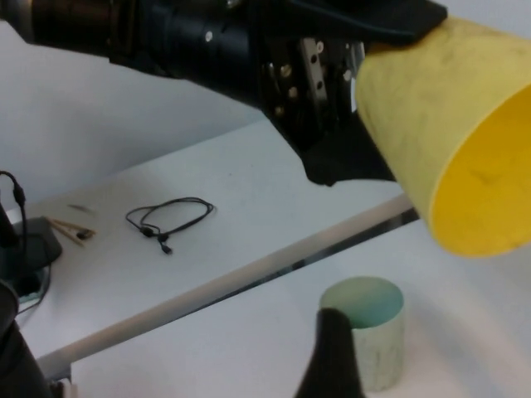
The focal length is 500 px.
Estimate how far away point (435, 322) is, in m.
0.56
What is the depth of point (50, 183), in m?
1.23
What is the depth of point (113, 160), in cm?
124.8
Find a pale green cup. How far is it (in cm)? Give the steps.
Position in the image: (371, 302)
Opposite edges: (350, 279), (401, 375)
Size in pixels = √((401 - 350)² + (375 - 279)²) = 109 px
Physical size ≈ 10.1 cm
Depth = focal length × physical size / size in pixels = 500 × 10.1 / 109 = 46.3 cm
